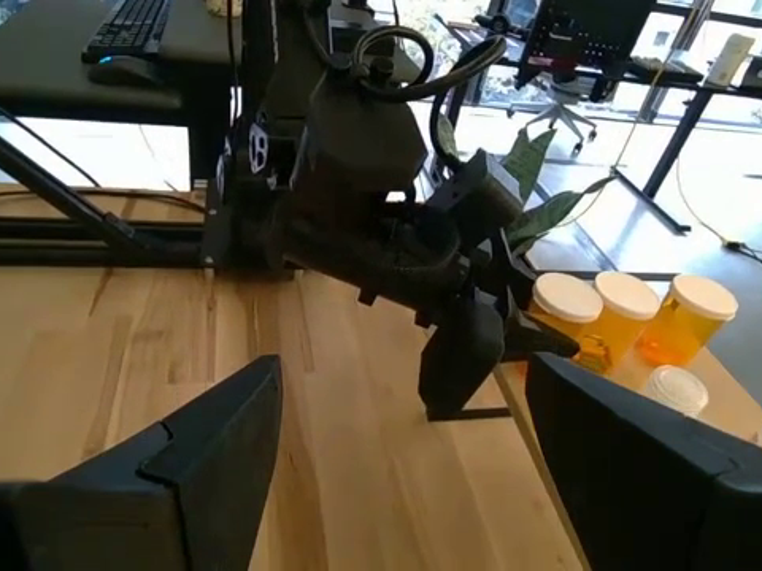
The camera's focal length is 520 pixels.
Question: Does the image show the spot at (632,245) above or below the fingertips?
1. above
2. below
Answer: 1

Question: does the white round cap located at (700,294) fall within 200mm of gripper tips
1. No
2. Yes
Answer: 1

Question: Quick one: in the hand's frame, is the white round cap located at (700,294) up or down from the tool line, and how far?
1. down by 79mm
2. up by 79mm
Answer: 1

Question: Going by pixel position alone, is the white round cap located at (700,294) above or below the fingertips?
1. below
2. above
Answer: 2

